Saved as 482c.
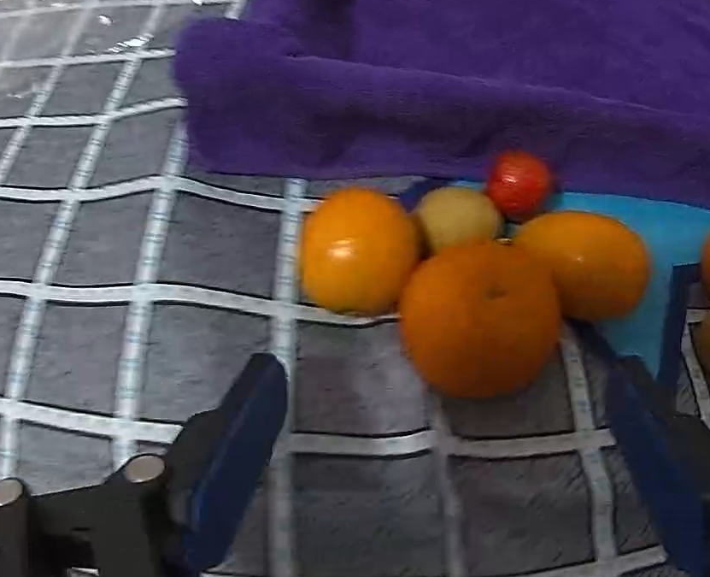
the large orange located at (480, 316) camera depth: 120 mm
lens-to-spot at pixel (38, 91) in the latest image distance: 197 mm
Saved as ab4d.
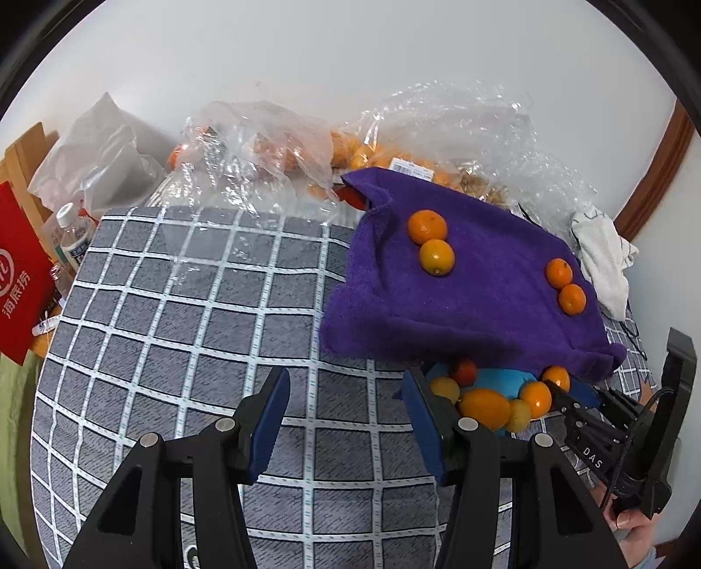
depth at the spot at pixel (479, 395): 170 mm
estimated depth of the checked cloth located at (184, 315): 179 mm
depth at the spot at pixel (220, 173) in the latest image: 223 mm
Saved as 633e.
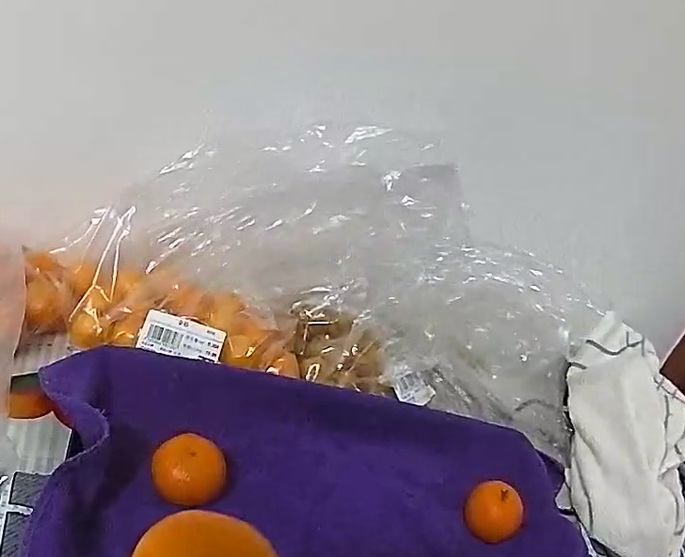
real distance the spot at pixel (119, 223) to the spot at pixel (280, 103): 153 mm
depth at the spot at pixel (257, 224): 432 mm
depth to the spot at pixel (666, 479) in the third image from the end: 66 mm
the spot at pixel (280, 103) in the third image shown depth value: 435 mm
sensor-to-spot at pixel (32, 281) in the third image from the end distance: 151 mm
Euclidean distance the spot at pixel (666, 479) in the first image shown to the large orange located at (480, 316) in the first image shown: 61 mm
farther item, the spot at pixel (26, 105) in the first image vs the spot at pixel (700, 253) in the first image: the spot at pixel (26, 105) in the first image
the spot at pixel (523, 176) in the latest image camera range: 521 mm
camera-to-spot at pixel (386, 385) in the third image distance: 423 mm
